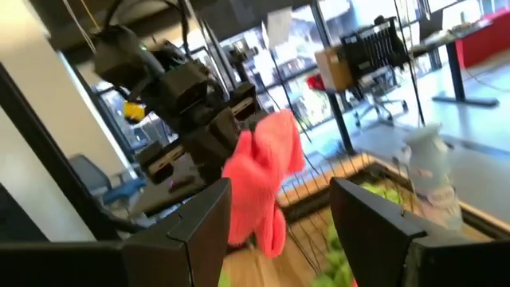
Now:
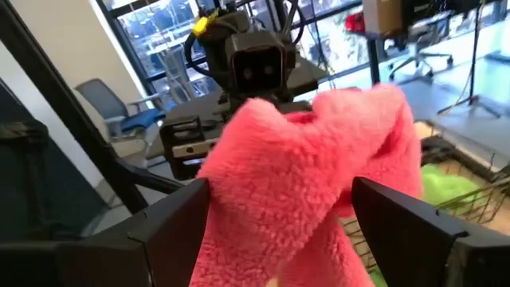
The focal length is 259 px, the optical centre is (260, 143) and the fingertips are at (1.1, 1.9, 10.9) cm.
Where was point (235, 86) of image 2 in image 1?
[179, 127]
